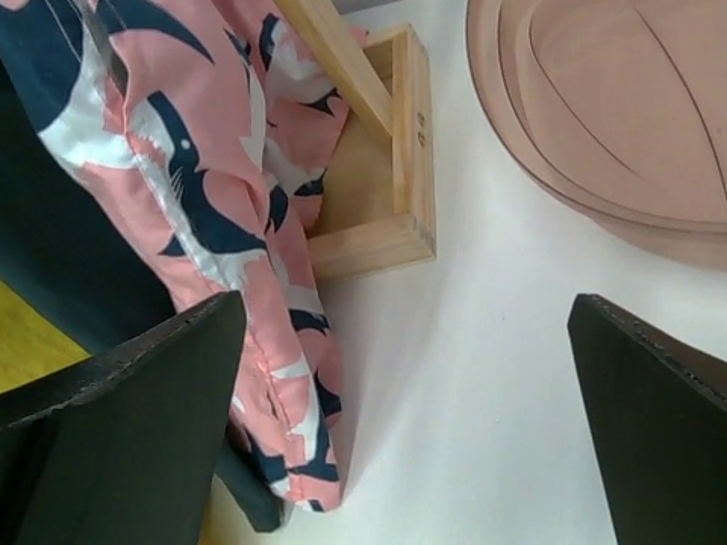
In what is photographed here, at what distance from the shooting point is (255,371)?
1.129ft

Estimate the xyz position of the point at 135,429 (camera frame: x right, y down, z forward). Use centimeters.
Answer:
(-3.7, 2.6, 9.8)

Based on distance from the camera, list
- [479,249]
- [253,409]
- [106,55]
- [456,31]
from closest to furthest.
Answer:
1. [106,55]
2. [253,409]
3. [479,249]
4. [456,31]

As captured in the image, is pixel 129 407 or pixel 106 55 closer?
pixel 129 407

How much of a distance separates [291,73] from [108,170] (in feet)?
1.255

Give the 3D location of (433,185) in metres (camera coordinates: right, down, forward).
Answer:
(0.062, -0.078, 0.528)

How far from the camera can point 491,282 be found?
45.6 centimetres

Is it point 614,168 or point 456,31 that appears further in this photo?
point 456,31

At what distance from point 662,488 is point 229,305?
3.87 inches

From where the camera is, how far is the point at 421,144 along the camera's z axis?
0.518 metres

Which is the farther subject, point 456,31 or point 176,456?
point 456,31

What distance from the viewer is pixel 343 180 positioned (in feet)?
1.898

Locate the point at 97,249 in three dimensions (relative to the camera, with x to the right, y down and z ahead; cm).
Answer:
(-15.2, -1.3, 34.6)

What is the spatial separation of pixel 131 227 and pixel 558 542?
0.303 metres

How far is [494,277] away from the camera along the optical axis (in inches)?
17.97

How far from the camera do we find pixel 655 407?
10.3 cm

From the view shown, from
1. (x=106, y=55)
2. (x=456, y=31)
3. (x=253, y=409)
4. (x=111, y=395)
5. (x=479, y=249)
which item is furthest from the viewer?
(x=456, y=31)

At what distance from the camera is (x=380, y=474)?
429 mm

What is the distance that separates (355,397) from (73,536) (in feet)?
1.289

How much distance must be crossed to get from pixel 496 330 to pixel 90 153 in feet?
0.967

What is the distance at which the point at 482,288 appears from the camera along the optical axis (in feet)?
1.502

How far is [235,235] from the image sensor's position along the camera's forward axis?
1.000 feet

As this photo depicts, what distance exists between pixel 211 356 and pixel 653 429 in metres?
0.090
